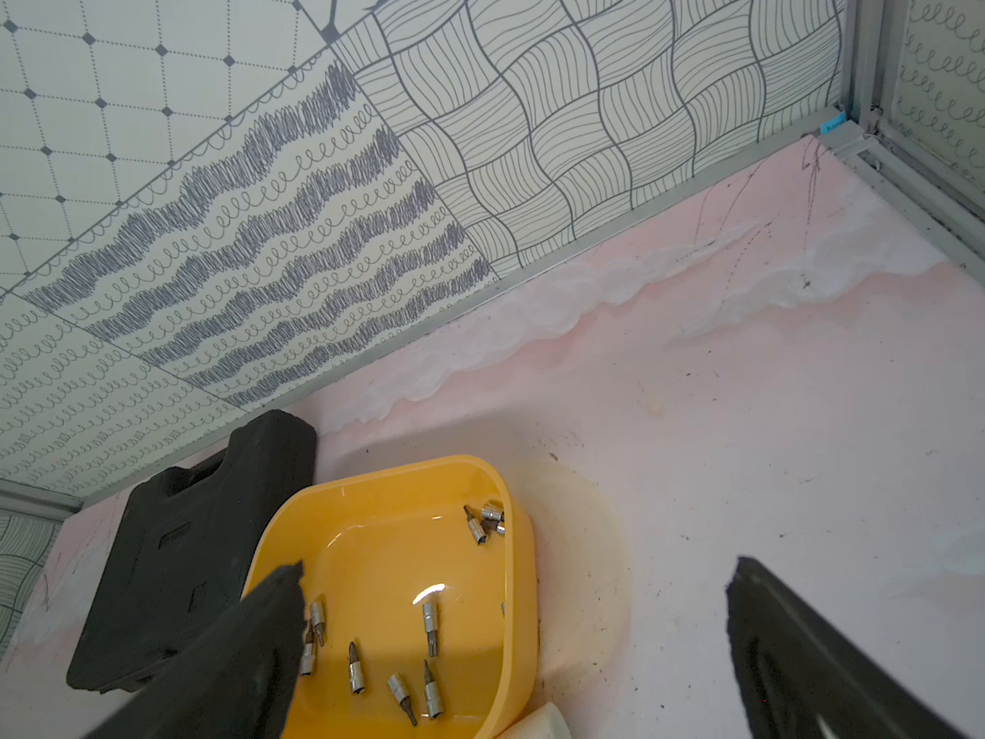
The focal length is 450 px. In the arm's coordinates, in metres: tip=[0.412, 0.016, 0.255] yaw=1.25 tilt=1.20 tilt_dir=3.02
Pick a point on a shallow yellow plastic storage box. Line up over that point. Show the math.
Shallow yellow plastic storage box: pixel (380, 536)
Spot straight below the gripper: (699, 677)
Error right in the picture ≈ -0.250 m
Error up in the picture ≈ 0.098 m
Picture right, in the arm's axes = (cos(yaw), sin(yaw)) = (cos(1.25), sin(1.25)) = (0.315, 0.949)
Picture up, in the arm's axes = (-sin(yaw), cos(yaw)) = (-0.949, 0.315)
Move = error right × picture right + error up × picture up = -0.250 × (0.315, 0.949) + 0.098 × (-0.949, 0.315) = (-0.172, -0.206) m
Target = tip + move = (0.412, 0.016) + (-0.172, -0.206) = (0.240, -0.190) m
Length of the move = √((-0.172)² + (-0.206)²) = 0.268 m
Lined up already (within 0.02 m)? 0.268 ≥ 0.02, so no
